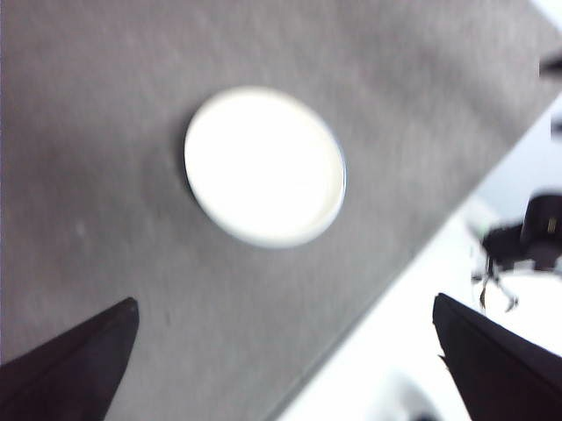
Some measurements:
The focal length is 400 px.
Not the length, the width: how wide is the white plate? Answer in centimetres. Just the number.
20.7
Give the depth of the white plate relative to the camera. Answer in centimetres. Just the number.
50.7
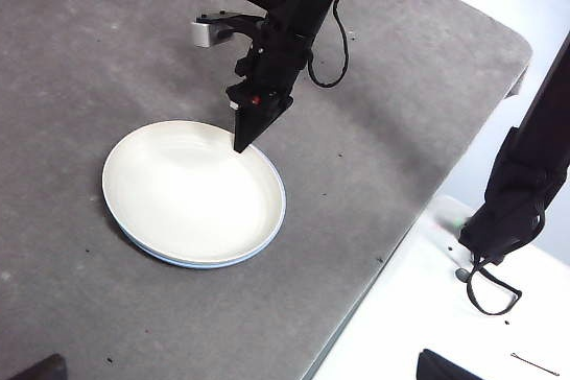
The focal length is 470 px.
Give the depth of the white plate relative to the camera. Answer in centimetres. Just the number.
54.7
